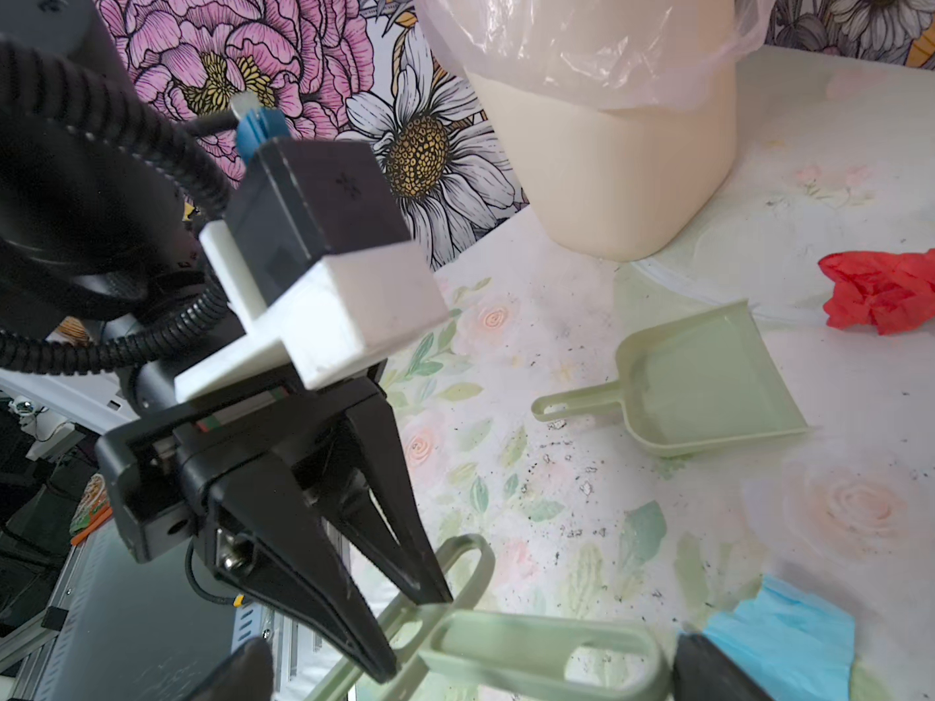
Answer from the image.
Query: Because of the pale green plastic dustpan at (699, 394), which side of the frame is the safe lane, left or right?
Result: Left
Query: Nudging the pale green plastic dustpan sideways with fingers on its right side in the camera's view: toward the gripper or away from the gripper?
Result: Toward the gripper
